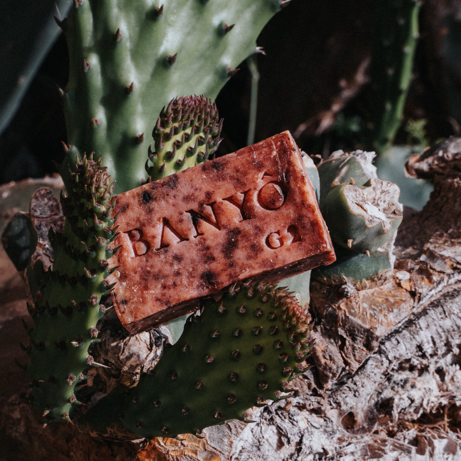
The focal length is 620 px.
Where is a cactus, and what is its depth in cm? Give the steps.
Position in the image: (71, 292)
Edges: (47, 418), (91, 154)
Apparent size = sqrt((91 - 47)^2 + (418 - 154)^2) = 268 px
Physical size: about 9.7 cm
Depth = focal length * physical size / apparent size = 620 * 9.7 / 268 = 22.4 cm
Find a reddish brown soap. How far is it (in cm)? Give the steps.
Position in the image: (216, 231)
Edges: (113, 280), (310, 185)
Apparent size = sqrt((310 - 113)^2 + (280 - 185)^2) = 219 px
Physical size: about 8.3 cm
Depth = focal length * physical size / apparent size = 620 * 8.3 / 219 = 23.5 cm
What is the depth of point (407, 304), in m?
0.287
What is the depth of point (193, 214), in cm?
23.9
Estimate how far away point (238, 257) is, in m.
0.232
